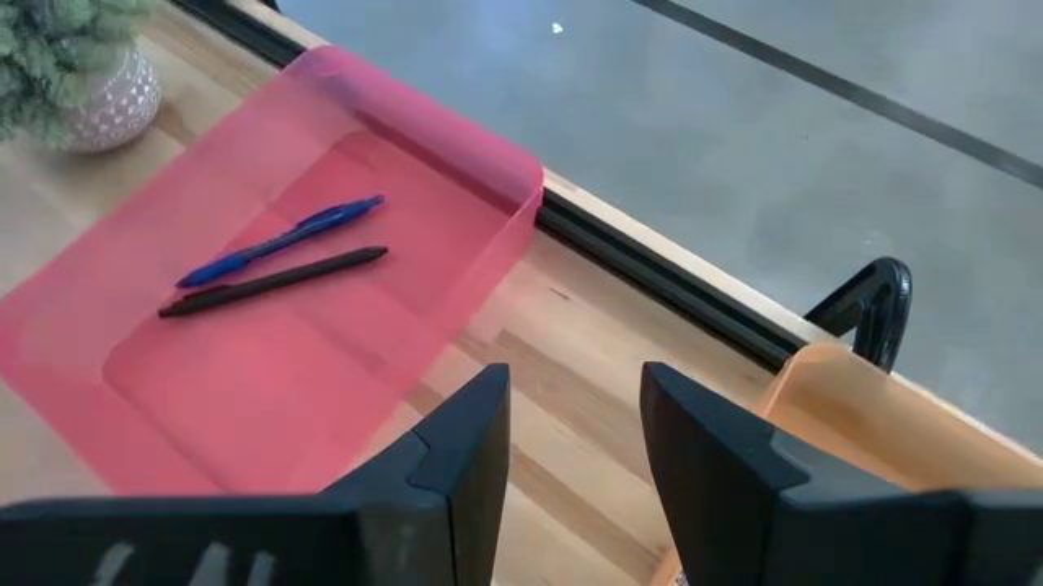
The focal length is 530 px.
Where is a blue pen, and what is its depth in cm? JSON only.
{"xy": [286, 238], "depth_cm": 34.6}
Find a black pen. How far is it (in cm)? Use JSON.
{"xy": [269, 282], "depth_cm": 33.4}
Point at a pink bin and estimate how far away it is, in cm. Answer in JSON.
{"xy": [475, 155], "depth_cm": 34.0}
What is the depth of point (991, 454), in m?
0.252
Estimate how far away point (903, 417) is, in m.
0.268
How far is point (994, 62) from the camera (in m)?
1.591
